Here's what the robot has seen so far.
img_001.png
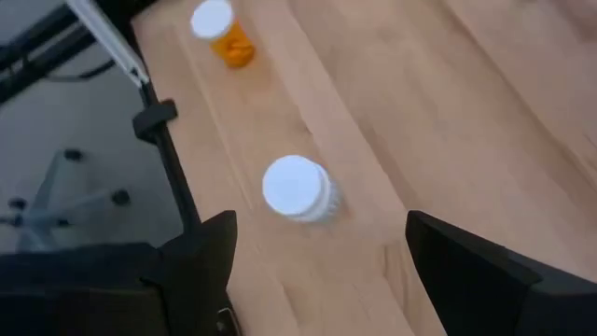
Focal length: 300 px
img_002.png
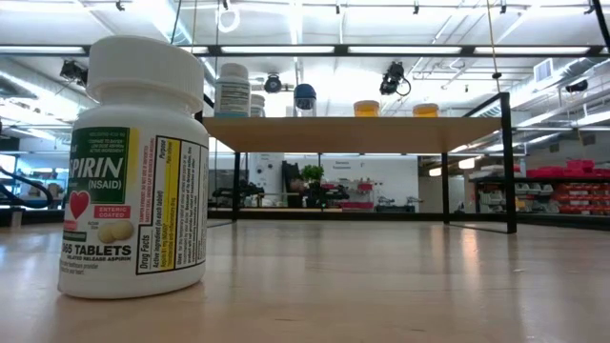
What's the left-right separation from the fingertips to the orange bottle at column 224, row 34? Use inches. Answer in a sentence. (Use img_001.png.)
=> The sideways correction needed to align the end effector with the orange bottle at column 224, row 34 is 3.2 inches left.
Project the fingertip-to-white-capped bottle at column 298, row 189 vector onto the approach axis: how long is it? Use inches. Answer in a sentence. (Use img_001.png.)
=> The forward distance from the fingertips along the approach axis to the white-capped bottle at column 298, row 189 is 3.9 inches.
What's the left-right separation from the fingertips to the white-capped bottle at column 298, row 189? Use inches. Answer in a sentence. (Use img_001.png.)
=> I need to move sideways to line up with the white-capped bottle at column 298, row 189, and the move is 0.4 inches left.
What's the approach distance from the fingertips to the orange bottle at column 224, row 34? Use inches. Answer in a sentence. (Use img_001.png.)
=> Along where the gripper points, the separation between its tips and the orange bottle at column 224, row 34 is 9.2 inches.
